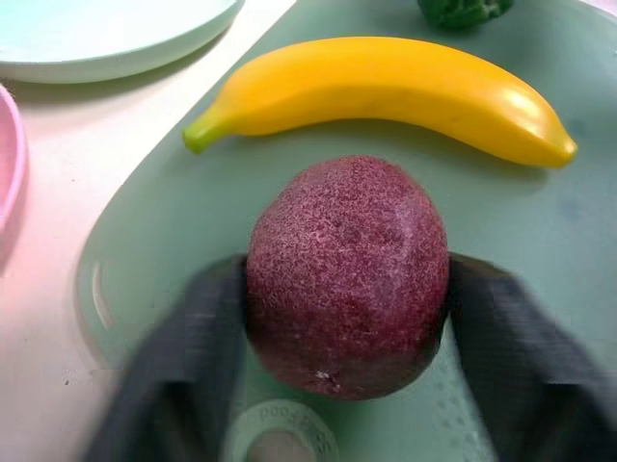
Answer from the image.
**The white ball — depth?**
No white ball in view, so I can't say.

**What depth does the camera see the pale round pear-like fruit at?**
I'd need a view that shows the pale round pear-like fruit, and this one doesn't.

**How far into the scene is point (80,373), counting from the camera?**
Depth: 124 mm.

**Give a pixel on a maroon fruit, and its distance along the optical axis in mm.**
(347,274), 82 mm

